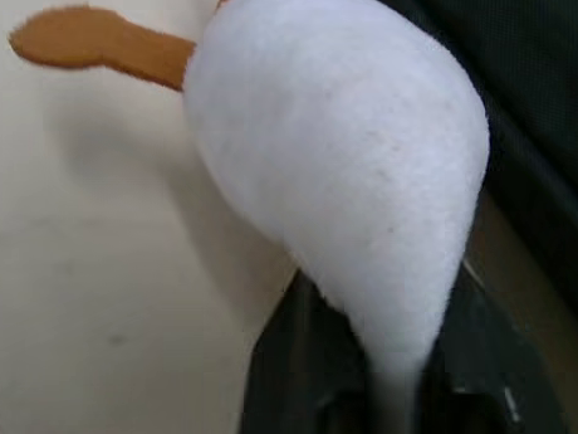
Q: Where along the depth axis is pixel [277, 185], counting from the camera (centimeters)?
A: 6.5 centimeters.
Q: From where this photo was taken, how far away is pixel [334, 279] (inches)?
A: 2.4 inches.
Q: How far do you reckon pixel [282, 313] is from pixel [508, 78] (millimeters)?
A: 74 millimeters.
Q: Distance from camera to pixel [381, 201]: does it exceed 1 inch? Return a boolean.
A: True
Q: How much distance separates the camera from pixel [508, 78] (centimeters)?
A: 10.1 centimeters.
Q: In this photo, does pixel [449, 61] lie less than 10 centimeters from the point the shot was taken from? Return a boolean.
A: True
